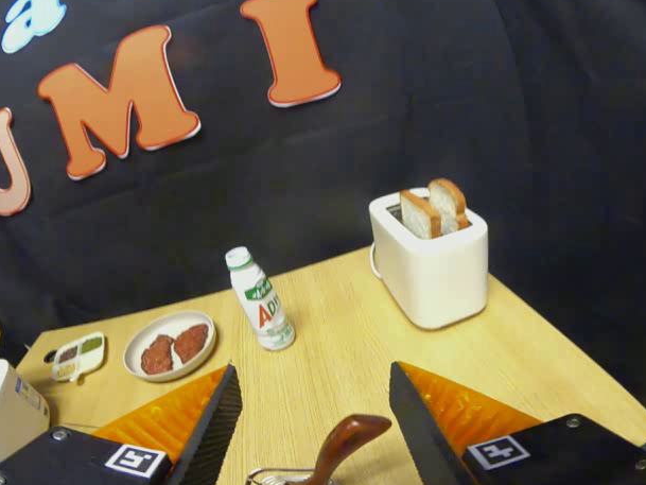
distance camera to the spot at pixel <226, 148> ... 66.5 centimeters
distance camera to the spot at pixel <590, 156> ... 57.9 centimeters
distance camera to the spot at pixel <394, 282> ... 51.3 centimeters
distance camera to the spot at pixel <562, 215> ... 71.0 centimeters
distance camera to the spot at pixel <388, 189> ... 75.5 centimeters
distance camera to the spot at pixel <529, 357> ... 35.2 centimeters
